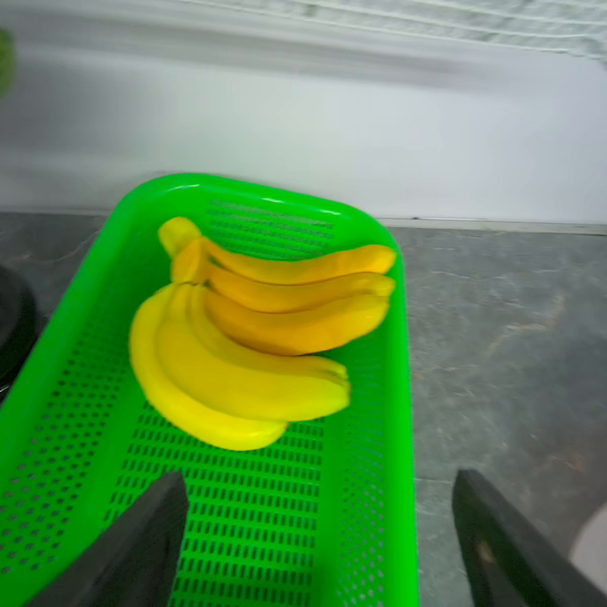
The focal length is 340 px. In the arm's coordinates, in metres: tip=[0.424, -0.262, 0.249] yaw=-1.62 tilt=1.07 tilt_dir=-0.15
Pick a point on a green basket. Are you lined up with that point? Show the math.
Green basket: at (60, 420)
Where the gripper would land if lowered vertically: (263, 527)
Gap right in the picture ≈ -0.152 m
Gap up in the picture ≈ 0.060 m
Picture right, in the arm's axes = (cos(yaw), sin(yaw)) = (cos(-1.62), sin(-1.62)) = (-0.049, -0.999)
Picture up, in the arm's axes = (-sin(yaw), cos(yaw)) = (0.999, -0.049)
Move = gap right × picture right + gap up × picture up = -0.152 × (-0.049, -0.999) + 0.060 × (0.999, -0.049) = (0.067, 0.149) m
New position = tip + move = (0.424, -0.262) + (0.067, 0.149) = (0.491, -0.113) m
Length of the move = √(0.067² + 0.149²) = 0.163 m
Lined up (within 0.02 m)? 0.163 ≥ 0.02, so no
